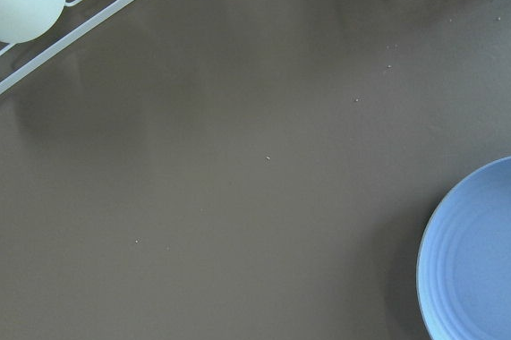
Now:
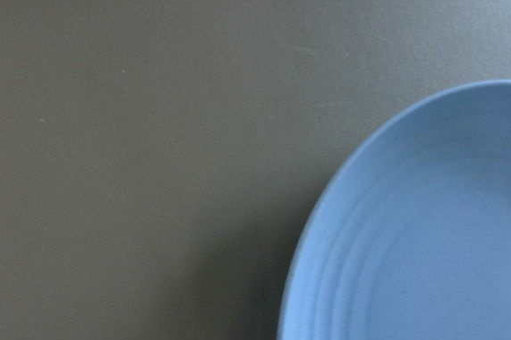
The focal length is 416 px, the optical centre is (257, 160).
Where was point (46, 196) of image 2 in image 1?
[319, 191]
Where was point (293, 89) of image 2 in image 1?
[427, 147]
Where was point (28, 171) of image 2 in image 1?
[312, 181]
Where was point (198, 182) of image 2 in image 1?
[380, 189]
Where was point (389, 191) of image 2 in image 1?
[471, 200]
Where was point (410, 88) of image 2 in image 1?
[489, 147]
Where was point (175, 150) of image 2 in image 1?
[371, 175]
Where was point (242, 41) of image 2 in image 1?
[404, 124]
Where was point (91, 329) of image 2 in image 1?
[336, 246]
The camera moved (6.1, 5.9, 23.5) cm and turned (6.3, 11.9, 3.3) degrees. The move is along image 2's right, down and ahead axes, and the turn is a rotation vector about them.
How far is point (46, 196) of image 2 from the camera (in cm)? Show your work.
Match in image 1: (319, 191)
Lens distortion: small
Without the rotation = (319, 191) rotated by (-6.3, -11.9, -3.3) degrees = (235, 236)
Parallax in x = 235 - 46 = 189 px
Pixels from centre = 235 - 257 = -22 px
Depth = (focal length * move right - pixels from centre * move ahead) / parallax = (416 * 6.1 - (-22) * 23.5) / 189 = (2537.6 - (-517)) / 189 = 3054.6 / 189 = 16.2 cm
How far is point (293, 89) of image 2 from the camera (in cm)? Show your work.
Match in image 1: (427, 147)
Lens distortion: small
Without the rotation = (427, 147) rotated by (-6.3, -11.9, -3.3) degrees = (333, 186)
Parallax in y = 186 - 89 = 97 px
Pixels from centre = 186 - 160 = 26 px
Depth = (focal length * move down - pixels from centre * move ahead) / parallax = (416 * 5.9 - 26 * 23.5) / 97 = (2454.4 - 611) / 97 = 1843.4 / 97 = 19.0 cm
